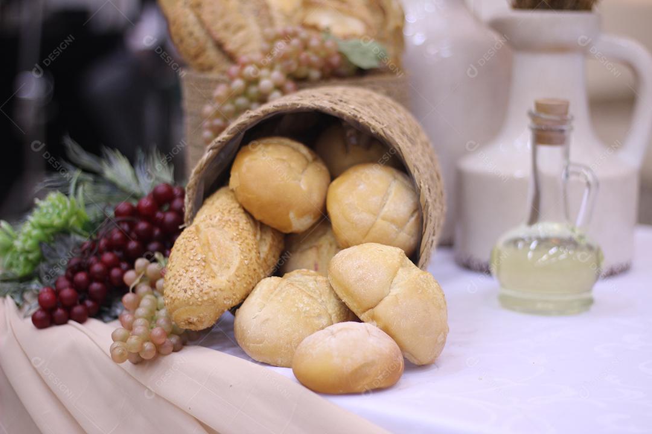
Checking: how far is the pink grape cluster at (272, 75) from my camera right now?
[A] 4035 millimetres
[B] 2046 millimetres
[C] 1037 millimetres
C
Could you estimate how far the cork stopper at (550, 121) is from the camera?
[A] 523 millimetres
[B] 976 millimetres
B
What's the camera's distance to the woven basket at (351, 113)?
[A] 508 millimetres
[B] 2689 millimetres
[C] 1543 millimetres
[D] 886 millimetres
D
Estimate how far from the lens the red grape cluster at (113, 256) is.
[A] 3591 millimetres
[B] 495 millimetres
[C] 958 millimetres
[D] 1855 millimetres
C
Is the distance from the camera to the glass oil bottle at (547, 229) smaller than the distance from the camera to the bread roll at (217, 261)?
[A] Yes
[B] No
B
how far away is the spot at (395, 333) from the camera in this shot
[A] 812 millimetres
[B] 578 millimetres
A
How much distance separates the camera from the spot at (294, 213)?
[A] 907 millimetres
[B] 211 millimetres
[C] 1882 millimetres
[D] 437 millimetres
A
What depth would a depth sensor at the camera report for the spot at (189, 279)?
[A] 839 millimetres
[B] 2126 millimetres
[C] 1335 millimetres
A
